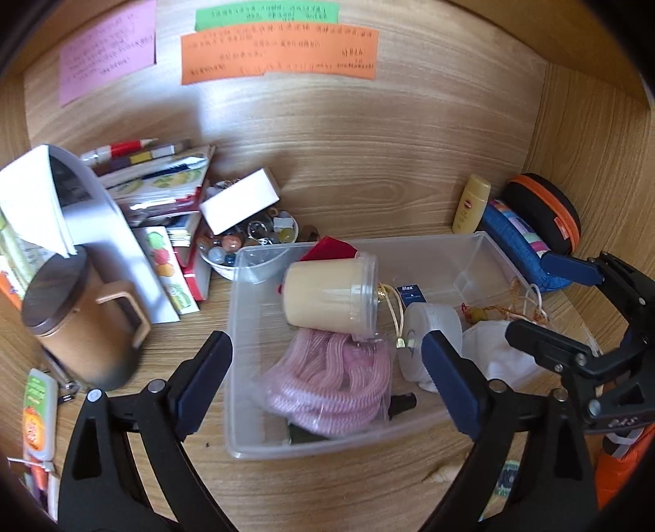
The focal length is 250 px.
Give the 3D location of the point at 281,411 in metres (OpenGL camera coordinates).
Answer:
(-0.026, -0.082, -0.123)

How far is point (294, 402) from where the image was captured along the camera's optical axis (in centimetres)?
11.9

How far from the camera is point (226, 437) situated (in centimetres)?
9.7

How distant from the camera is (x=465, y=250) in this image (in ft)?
0.815

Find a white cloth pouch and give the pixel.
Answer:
(500,356)

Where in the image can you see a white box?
(242, 201)

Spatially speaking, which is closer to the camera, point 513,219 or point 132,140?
point 132,140

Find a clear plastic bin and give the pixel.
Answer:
(238, 409)

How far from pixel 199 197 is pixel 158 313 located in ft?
0.413

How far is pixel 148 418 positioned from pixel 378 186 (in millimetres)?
329

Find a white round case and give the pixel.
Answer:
(426,327)

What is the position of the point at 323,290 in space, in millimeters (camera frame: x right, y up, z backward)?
(-3, -17, -172)

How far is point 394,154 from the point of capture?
0.956 ft

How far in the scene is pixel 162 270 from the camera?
0.628 feet

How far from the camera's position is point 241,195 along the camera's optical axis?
0.691 ft

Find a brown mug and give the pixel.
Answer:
(78,323)

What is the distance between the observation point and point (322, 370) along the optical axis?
148 mm

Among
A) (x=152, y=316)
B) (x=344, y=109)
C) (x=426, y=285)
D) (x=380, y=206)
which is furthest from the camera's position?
(x=380, y=206)

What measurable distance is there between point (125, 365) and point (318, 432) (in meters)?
0.182

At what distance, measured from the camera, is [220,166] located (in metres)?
0.252

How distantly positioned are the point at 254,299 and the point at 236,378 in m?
0.132

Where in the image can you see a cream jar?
(328, 295)

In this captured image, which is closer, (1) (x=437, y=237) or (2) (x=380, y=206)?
(1) (x=437, y=237)
